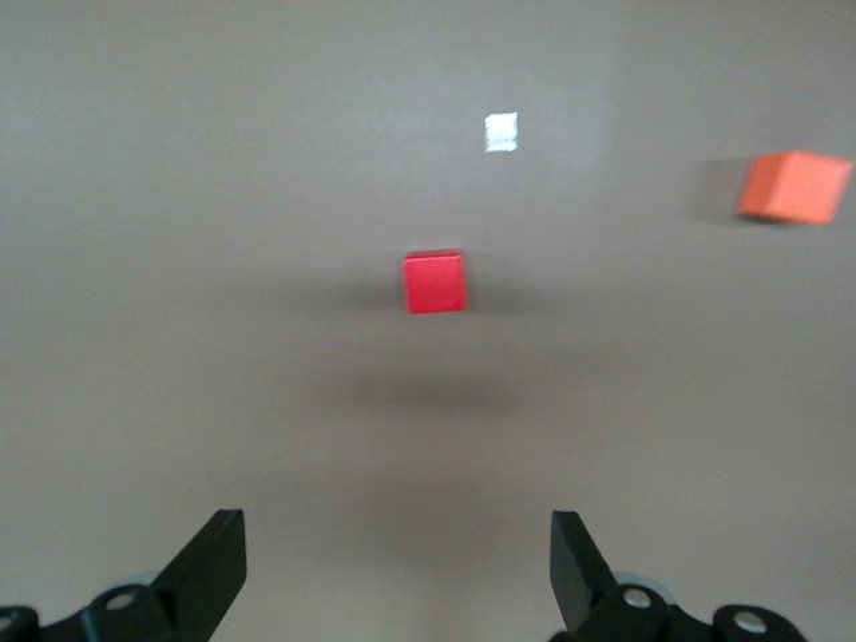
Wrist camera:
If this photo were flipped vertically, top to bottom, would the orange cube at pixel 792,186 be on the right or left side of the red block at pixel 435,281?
Right

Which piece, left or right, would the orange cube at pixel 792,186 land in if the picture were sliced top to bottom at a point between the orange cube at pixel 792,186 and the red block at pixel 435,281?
Right

